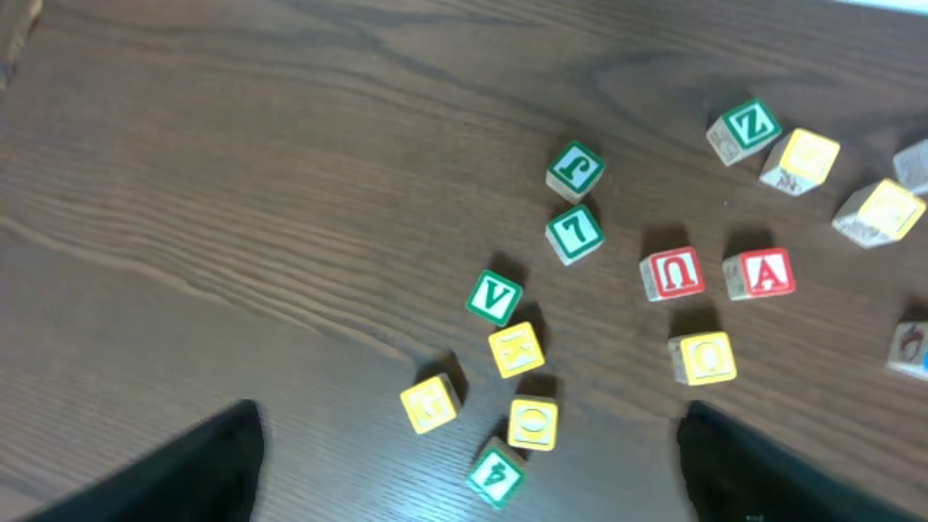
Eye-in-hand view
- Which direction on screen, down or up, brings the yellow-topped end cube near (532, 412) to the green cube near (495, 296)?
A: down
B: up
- B
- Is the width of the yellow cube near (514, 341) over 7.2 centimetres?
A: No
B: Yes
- A
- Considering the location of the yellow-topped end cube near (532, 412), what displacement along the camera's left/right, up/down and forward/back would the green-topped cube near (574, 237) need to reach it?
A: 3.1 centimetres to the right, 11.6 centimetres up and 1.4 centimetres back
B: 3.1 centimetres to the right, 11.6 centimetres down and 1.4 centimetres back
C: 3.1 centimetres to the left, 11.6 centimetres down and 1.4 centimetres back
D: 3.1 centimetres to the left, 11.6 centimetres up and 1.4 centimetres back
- C
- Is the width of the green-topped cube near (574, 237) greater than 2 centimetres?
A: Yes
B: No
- A
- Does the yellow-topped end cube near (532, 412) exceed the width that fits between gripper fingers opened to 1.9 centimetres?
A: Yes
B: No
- A
